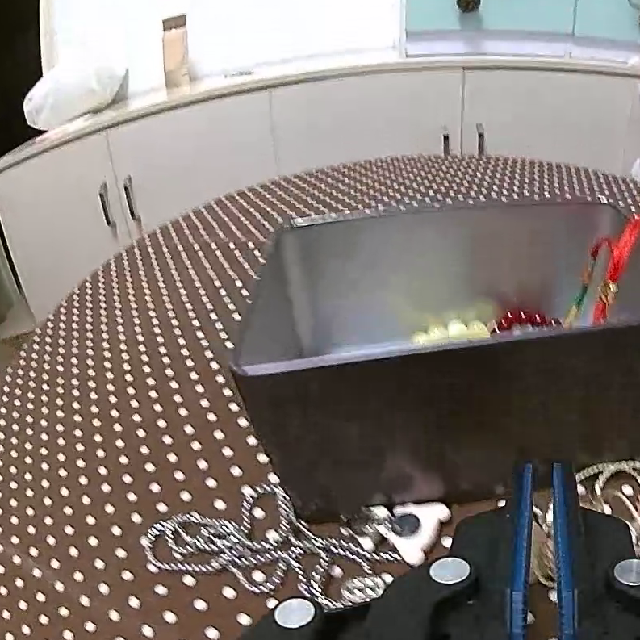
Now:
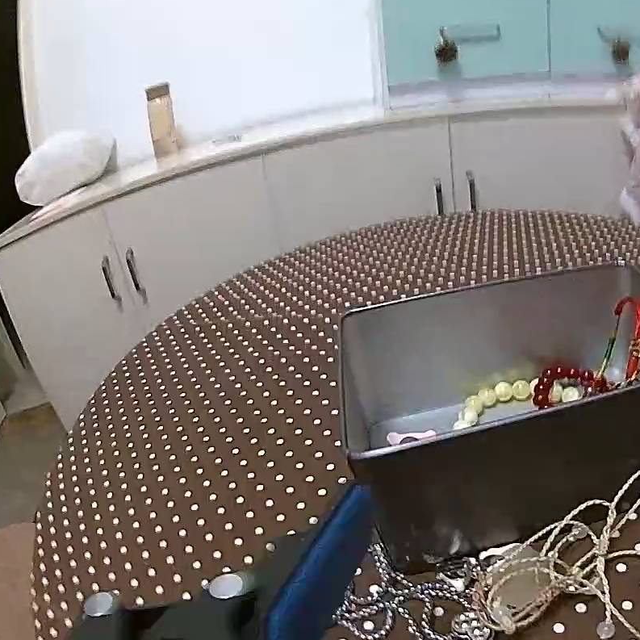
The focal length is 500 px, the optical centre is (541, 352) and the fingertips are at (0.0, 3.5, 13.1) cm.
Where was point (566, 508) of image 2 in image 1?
[505, 467]
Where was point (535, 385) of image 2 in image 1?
[492, 328]
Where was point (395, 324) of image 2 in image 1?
[338, 243]
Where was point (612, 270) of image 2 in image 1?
[593, 208]
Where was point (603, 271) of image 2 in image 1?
[581, 208]
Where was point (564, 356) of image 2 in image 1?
[530, 299]
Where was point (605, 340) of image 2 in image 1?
[578, 286]
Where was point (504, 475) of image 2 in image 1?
[429, 418]
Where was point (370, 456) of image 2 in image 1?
[262, 373]
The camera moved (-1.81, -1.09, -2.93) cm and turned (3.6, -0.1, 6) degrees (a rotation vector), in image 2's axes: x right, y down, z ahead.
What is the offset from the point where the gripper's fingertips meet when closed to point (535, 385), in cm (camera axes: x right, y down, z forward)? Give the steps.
Same point in image 1: (492, 328)
Lens distortion: small
Corrected for the turn = (492, 328) rotated by (-3.6, 0.1, -6) degrees = (492, 365)
Disparity in x = 492 − 535 = -43 px
Pixels from centre = 492 − 541 = -49 px
Depth = (focal length × move right − pixels from centre × move ahead) ÷ disparity = (500 × (-1.81) − (-49) × (-2.93)) ÷ (-43) = (-905 − 143.57) ÷ (-43) = -1048.57 ÷ (-43) = 24.4 cm
Right of the camera = (x − centre x) × depth ÷ focal length = (535 − 541) × 24.4 ÷ 500 = -0.3 cm
Down from the camera = (y − centre y) × depth ÷ focal length = (385 − 352) × 24.4 ÷ 500 = 1.6 cm
From the fingertips = (right, down, depth) − fingertips = (-0.3, 1.6, 24.4) − (0.0, 3.5, 13.1) = (-0.3, -1.9, 11.3) cm
Between the fingers? no
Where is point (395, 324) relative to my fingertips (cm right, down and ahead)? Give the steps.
Same point in image 1: (338, 243)
Lens distortion: too large to triangulate
Depth by eye ≈ 21.6 cm
Right of the camera ≈ -6.5 cm
Down from the camera ≈ -1.2 cm
From the fingertips = (right, down, depth) − fingertips = (-6.5, -1.2, 21.6) − (0.0, 3.5, 13.1) = (-6.5, -4.7, 8.5) cm
Between the fingers? no
